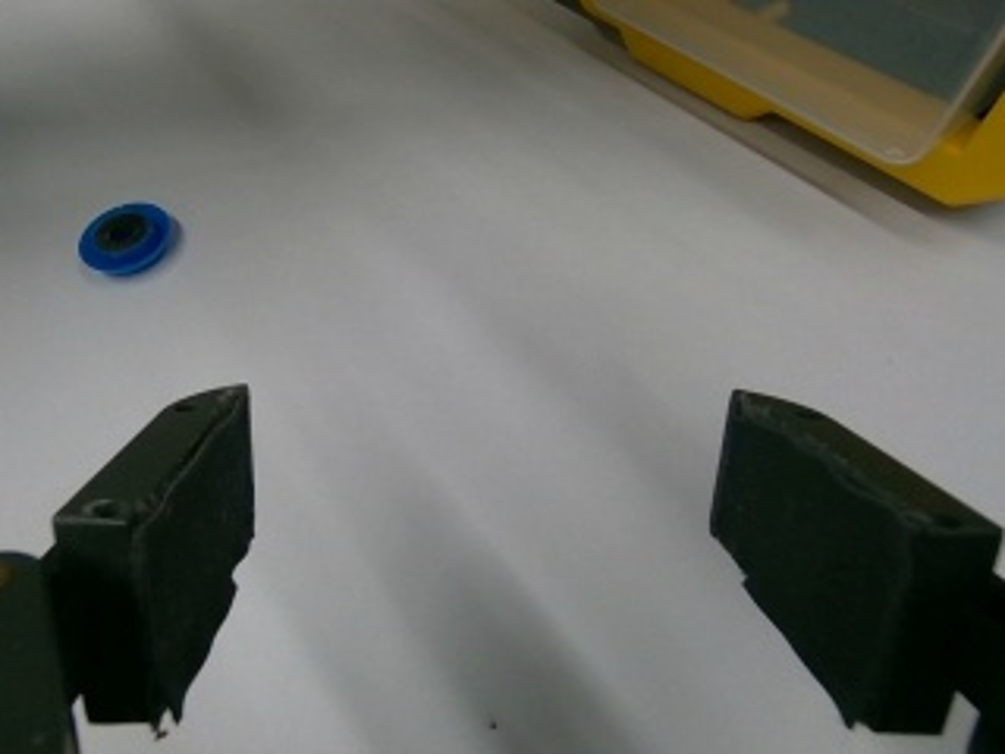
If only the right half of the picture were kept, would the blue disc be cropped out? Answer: yes
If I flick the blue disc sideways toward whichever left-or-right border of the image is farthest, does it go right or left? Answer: right
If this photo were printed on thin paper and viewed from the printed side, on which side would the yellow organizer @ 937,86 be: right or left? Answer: right
